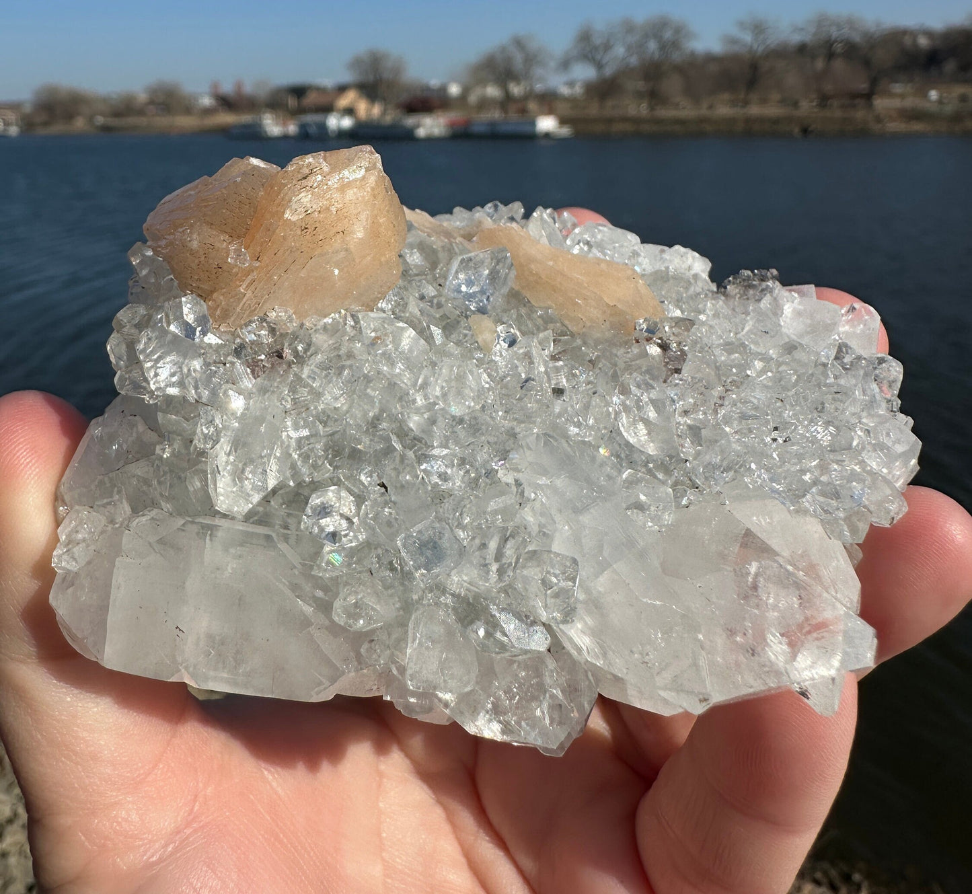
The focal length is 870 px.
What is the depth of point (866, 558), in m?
0.122
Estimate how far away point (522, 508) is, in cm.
10.5
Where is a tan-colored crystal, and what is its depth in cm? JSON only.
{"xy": [559, 277], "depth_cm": 12.4}
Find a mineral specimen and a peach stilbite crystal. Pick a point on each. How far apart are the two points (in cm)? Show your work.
Mineral specimen: at (471, 463), depth ≈ 10.4 cm
Peach stilbite crystal: at (285, 235), depth ≈ 11.2 cm
Difference in the image plane ≈ 3.8 cm
Depth difference = 11.2 − 10.4 = 0.8 cm
Total distance = √(difference in the image plane² + depth difference²) = √(3.8² + 0.8²) = 3.9 cm
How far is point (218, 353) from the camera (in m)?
0.109
